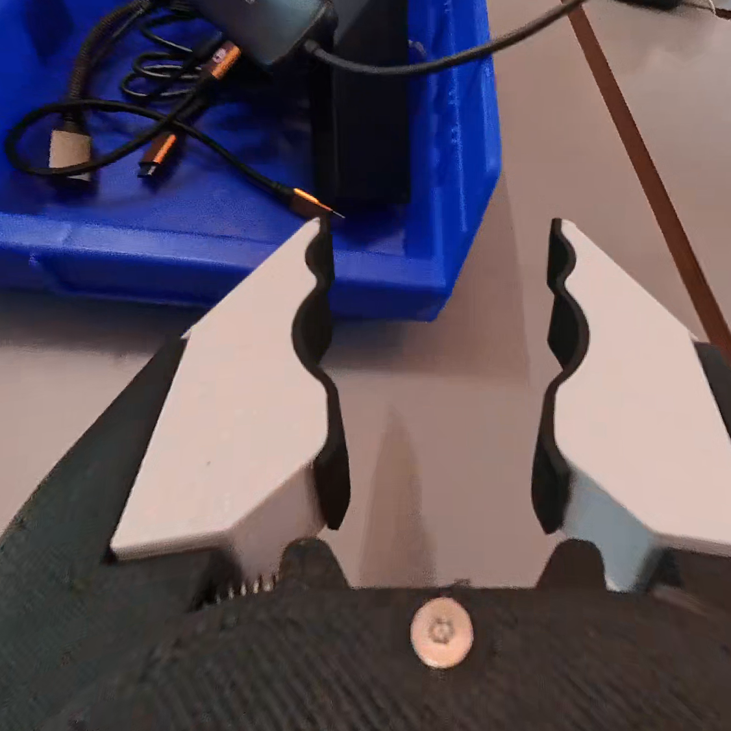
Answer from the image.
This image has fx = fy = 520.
> Estimate the distance between the camera and the spot at pixel [342, 352].
237 millimetres
> Tell me how far into the scene the spot at pixel [293, 52] sits, measured from the camera.
202 millimetres
> Find the distance between the spot at pixel [342, 352] and the spot at pixel [628, 35].
385 millimetres
> Give me the depth of the spot at pixel [193, 454].
78 millimetres
> If I'm looking through this camera, how far away is the spot at pixel [361, 221]?
262 millimetres
> Could you estimate how far the spot at pixel [11, 397] is from the camera?
218 millimetres
> Figure out whether the spot at pixel [628, 35] or the spot at pixel [226, 214] is nearer the camera.
The spot at pixel [226, 214]
